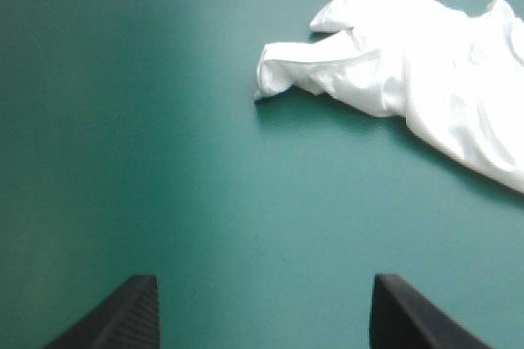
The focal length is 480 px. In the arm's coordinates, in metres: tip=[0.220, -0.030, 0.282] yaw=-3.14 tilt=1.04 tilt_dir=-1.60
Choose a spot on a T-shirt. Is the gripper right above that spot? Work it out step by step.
T-shirt: pixel (442, 80)
Going straight down, the gripper lands: below the picture
Offset right in the picture ≈ 0.189 m
Offset up in the picture ≈ 0.323 m
Picture right, in the arm's axes = (cos(yaw), sin(yaw)) = (cos(-3.14), sin(-3.14)) = (-1.000, -0.002)
Picture up, in the arm's axes = (-sin(yaw), cos(yaw)) = (0.002, -1.000)
Move = offset right · picture right + offset up · picture up = 0.189 · (-1.000, -0.002) + 0.323 · (0.002, -1.000) = (-0.188, -0.323) m
Target = tip + move = (0.220, -0.030) + (-0.188, -0.323) = (0.032, -0.353) m
Length of the move = √((-0.188)² + (-0.323)²) = 0.374 m
Lined up (within 0.02 m)? 0.374 ≥ 0.02, so no
